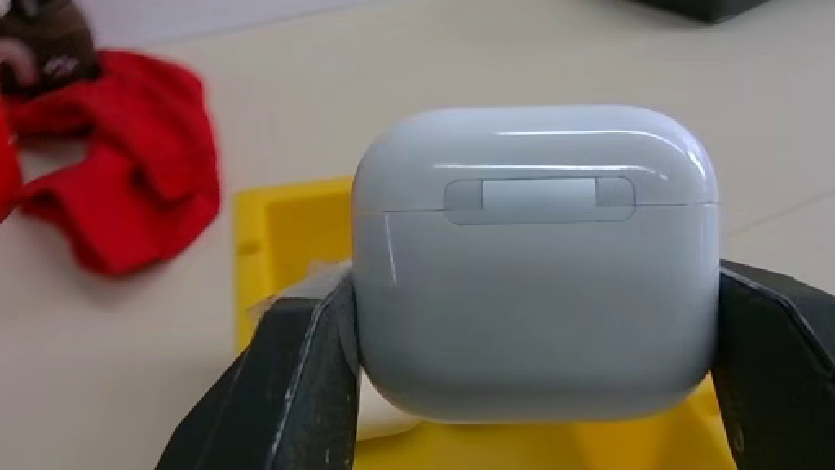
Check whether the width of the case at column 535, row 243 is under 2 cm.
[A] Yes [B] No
[B] No
